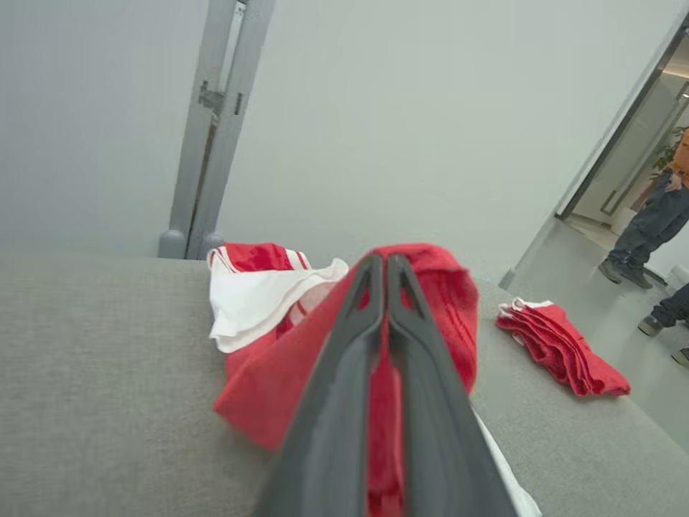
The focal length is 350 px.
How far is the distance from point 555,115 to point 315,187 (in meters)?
0.663

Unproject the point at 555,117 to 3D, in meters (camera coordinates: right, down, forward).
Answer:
(0.552, -0.371, 0.851)

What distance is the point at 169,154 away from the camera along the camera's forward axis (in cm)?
58.1

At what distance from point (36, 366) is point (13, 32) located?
0.462m

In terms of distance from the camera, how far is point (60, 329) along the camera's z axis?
25.0 cm

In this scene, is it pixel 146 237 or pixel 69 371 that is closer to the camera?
pixel 69 371

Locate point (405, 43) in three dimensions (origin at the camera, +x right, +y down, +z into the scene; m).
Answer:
(0.111, -0.394, 0.611)

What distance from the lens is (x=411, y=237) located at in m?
0.883

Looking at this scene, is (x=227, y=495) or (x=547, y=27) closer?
(x=227, y=495)

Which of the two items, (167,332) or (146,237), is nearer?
(167,332)

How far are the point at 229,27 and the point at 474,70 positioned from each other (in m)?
0.482

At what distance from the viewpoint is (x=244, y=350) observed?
26.0 cm

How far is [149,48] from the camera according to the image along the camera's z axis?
489 mm

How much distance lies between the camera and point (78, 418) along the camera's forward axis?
206 millimetres

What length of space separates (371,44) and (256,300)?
0.518 meters

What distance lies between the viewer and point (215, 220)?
680mm

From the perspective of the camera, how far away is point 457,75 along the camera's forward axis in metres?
0.685

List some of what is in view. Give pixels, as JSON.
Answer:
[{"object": "garment", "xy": [259, 373]}]
